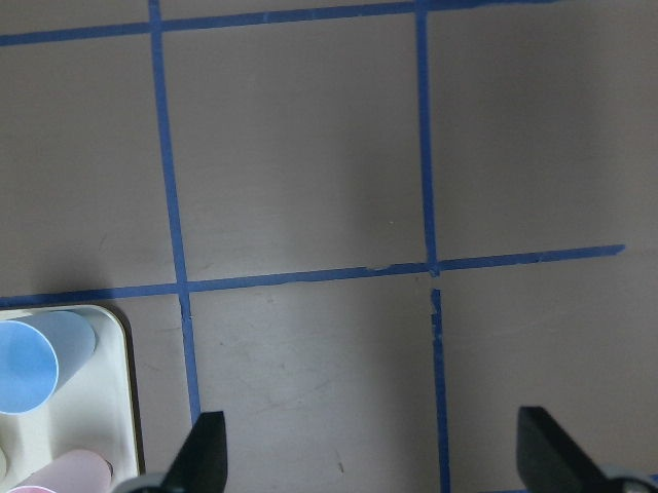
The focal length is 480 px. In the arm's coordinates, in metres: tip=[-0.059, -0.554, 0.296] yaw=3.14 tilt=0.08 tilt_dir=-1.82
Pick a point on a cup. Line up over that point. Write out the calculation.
Cup: at (31, 370)
Where the gripper would land: (342, 295)
Error right in the image ≈ -0.272 m
Error up in the image ≈ -0.051 m
Image right, in the arm's axes = (cos(yaw), sin(yaw)) = (cos(3.14), sin(3.14)) = (-1.000, 0.002)
Image up, in the arm's axes = (-sin(yaw), cos(yaw)) = (-0.002, -1.000)
Move = error right * image right + error up * image up = -0.272 * (-1.000, 0.002) + (-0.051) * (-0.002, -1.000) = (0.272, 0.050) m
New position = tip + move = (-0.059, -0.554) + (0.272, 0.050) = (0.213, -0.504) m
Distance to move = sqrt(0.272^2 + 0.050^2) = 0.277 m
Lined up before the move (within 0.02 m)? 0.277 >= 0.02, so no
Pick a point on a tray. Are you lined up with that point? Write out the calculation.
Tray: at (87, 415)
Where the gripper would land: (342, 295)
Error right in the image ≈ -0.251 m
Error up in the image ≈ -0.111 m
Image right, in the arm's axes = (cos(yaw), sin(yaw)) = (cos(3.14), sin(3.14)) = (-1.000, 0.002)
Image up, in the arm's axes = (-sin(yaw), cos(yaw)) = (-0.002, -1.000)
Move = error right * image right + error up * image up = -0.251 * (-1.000, 0.002) + (-0.111) * (-0.002, -1.000) = (0.251, 0.110) m
New position = tip + move = (-0.059, -0.554) + (0.251, 0.110) = (0.192, -0.444) m
Distance to move = sqrt(0.251^2 + 0.110^2) = 0.274 m
Lined up (within 0.02 m)? 0.274 >= 0.02, so no
